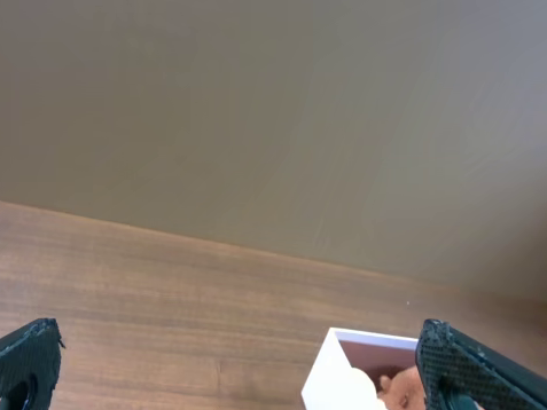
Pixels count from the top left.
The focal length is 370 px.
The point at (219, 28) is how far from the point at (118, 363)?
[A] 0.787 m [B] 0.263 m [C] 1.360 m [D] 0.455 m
D
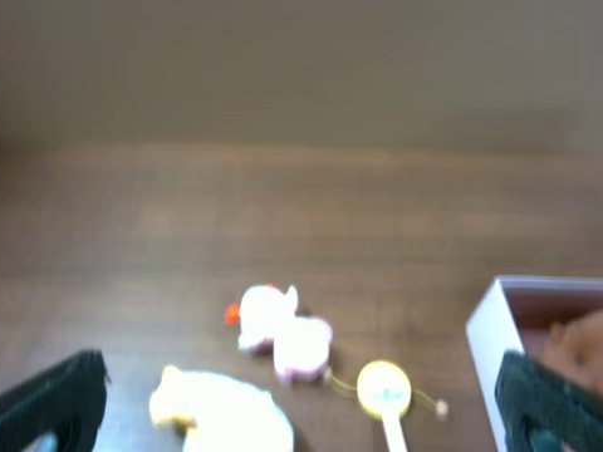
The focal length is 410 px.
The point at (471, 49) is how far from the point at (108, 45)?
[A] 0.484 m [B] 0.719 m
A
